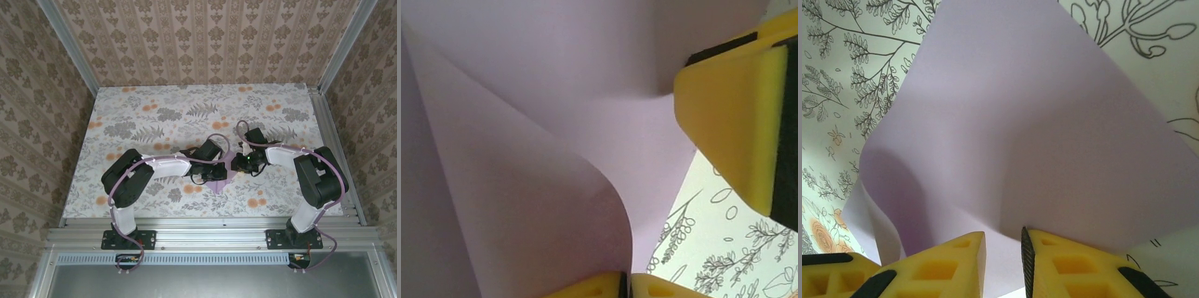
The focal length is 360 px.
I need to know: is point (643, 97) over 6 centimetres from the camera?
[A] No [B] Yes
=> [B] Yes
What's the distance between the paper at (550, 74) and point (643, 97)?
[A] 1.6 centimetres [B] 5.6 centimetres [C] 3.0 centimetres [D] 0.8 centimetres
=> [C] 3.0 centimetres
i need the depth for point (713, 180)
[A] 27.3 centimetres [B] 3.0 centimetres [C] 6.2 centimetres [D] 13.0 centimetres
=> [D] 13.0 centimetres
Give me the range from the camera to the paper at (550, 74).
[A] 13.7 centimetres [B] 9.1 centimetres
=> [B] 9.1 centimetres
